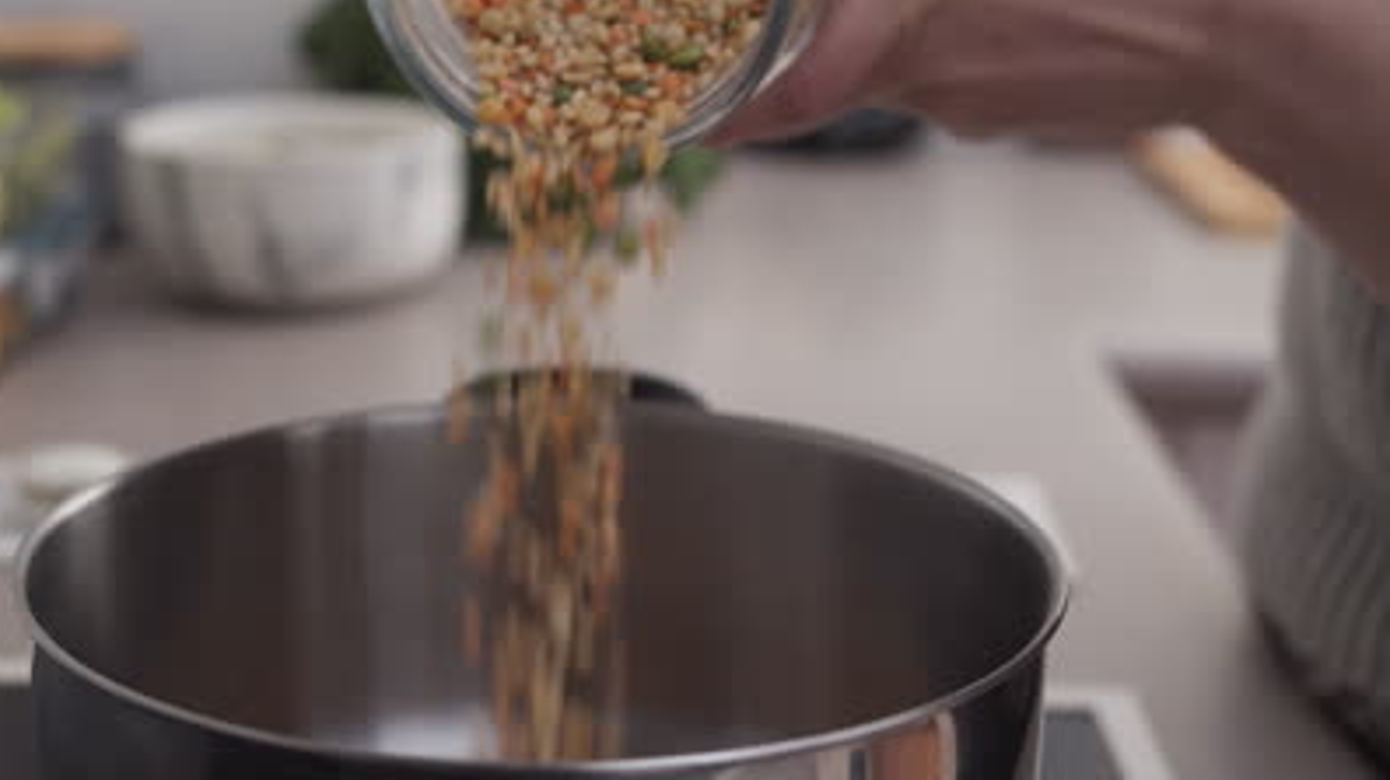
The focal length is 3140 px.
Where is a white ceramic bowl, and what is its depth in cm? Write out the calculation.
Location: (292, 197)
Edges: (120, 194), (463, 201)
Apparent size = √((463 - 120)² + (201 - 194)²) = 343 px
Actual size ≈ 16.6 cm
Distance from the camera = focal length · actual size / apparent size = 3140 · 16.6 / 343 = 152.0 cm
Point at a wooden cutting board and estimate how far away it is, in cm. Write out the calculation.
Location: (1209, 183)
Edges: (1139, 141), (1279, 232)
Apparent size = √((1279 - 1139)² + (232 - 141)²) = 167 px
Actual size ≈ 9.4 cm
Distance from the camera = focal length · actual size / apparent size = 3140 · 9.4 / 167 = 176.7 cm
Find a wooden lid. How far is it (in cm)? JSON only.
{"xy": [40, 43], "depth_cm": 165.2}
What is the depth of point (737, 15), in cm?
103.2
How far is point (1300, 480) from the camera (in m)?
1.186
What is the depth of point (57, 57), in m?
1.647
